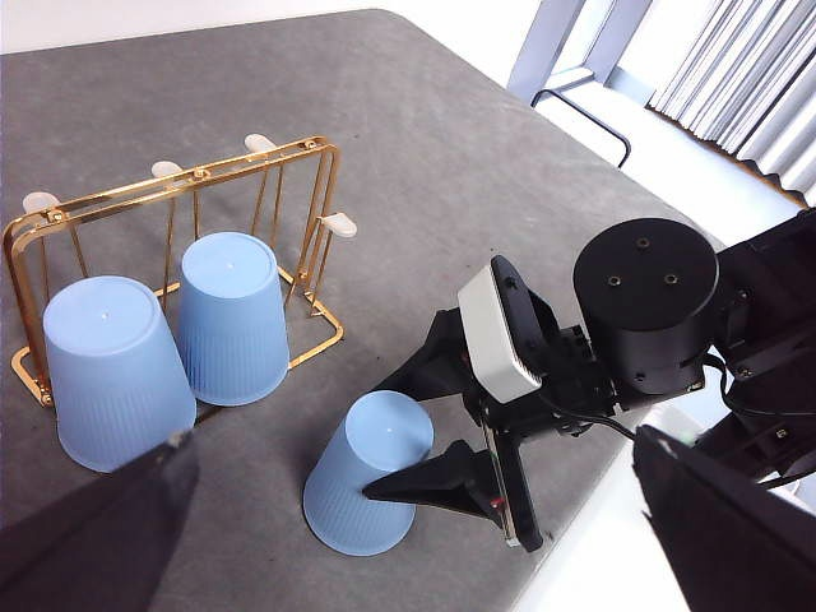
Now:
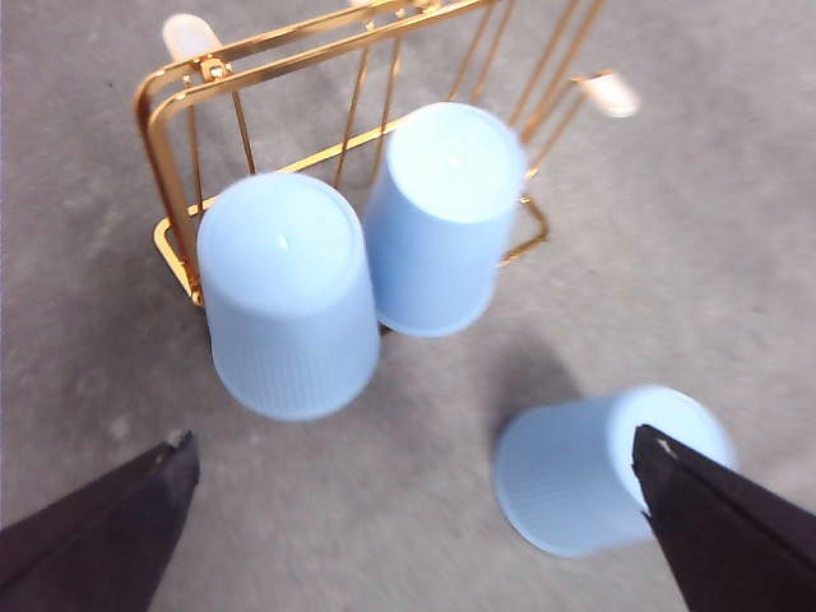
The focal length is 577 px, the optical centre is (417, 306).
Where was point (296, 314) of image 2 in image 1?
[111, 356]
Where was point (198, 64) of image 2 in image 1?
[45, 213]
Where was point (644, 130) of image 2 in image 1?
[412, 261]
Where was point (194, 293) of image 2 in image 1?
[44, 397]
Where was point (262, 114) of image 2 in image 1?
[106, 268]
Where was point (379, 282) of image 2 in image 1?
[190, 360]
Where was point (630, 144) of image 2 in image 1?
[402, 270]
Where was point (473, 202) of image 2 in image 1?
[240, 286]
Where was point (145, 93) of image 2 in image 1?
[9, 233]
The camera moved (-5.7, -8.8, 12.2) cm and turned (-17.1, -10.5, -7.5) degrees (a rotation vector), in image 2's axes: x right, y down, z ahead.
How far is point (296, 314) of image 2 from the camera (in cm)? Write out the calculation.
Match in image 1: (111, 356)
Lens distortion: small
Corrected for the turn = (111, 356) rotated by (17.1, 10.5, 7.5) degrees = (237, 152)
Shift in y = 152 - 314 = -162 px
Pixels from centre = 152 - 306 = -154 px
Depth = (focal length * move down - pixels from centre * move ahead) / shift = (577 * (-8.8) - (-154) * 12.2) / (-162) = (-5077.6 - (-1878.8)) / (-162) = -3198.8 / (-162) = 19.7 cm
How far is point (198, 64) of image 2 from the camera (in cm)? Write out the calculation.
Match in image 1: (45, 213)
Lens distortion: small
Corrected for the turn = (45, 213) rotated by (17.1, 10.5, 7.5) degrees = (177, -3)
Shift in y = -3 - 64 = -67 px
Pixels from centre = -3 - 306 = -309 px
Depth = (focal length * move down - pixels from centre * move ahead) / shift = (577 * (-8.8) - (-309) * 12.2) / (-67) = (-5077.6 - (-3769.8)) / (-67) = -1307.8 / (-67) = 19.5 cm
